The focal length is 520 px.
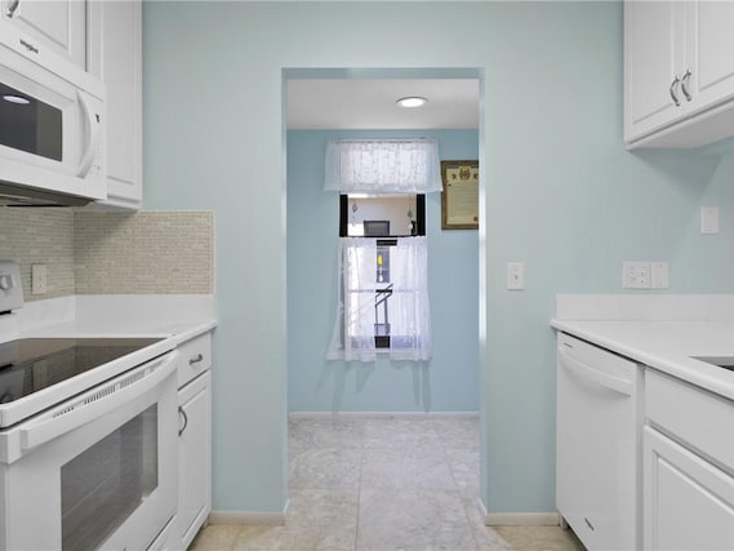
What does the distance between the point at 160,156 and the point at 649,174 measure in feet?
6.76

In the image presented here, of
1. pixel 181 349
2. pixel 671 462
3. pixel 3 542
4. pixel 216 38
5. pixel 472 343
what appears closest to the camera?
pixel 3 542

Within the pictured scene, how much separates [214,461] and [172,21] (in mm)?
1871

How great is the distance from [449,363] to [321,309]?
3.51 feet

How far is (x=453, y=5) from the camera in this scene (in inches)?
85.6

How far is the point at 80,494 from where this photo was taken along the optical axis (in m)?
1.21

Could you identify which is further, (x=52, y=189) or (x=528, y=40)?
(x=528, y=40)

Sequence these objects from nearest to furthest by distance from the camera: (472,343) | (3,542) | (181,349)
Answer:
(3,542)
(181,349)
(472,343)

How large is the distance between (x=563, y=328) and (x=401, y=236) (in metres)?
2.10

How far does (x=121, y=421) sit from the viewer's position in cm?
135

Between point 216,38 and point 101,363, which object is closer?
point 101,363

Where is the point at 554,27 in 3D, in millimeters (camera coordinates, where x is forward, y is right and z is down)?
(2160, 790, -1044)

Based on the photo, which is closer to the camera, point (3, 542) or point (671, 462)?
point (3, 542)

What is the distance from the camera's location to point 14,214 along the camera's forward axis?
1901mm

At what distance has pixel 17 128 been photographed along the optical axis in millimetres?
1330

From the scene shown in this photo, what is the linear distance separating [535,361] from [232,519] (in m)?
1.45

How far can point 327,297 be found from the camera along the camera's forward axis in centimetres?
399

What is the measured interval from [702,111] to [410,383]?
2843 mm

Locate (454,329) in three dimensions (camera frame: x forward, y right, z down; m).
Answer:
(3.98, 0.68, 0.42)

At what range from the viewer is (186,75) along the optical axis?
2.22 m

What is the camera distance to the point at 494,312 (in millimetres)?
2189

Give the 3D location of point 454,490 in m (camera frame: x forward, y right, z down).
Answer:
(2.57, 0.44, 1.07)

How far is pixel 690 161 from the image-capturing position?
6.92ft
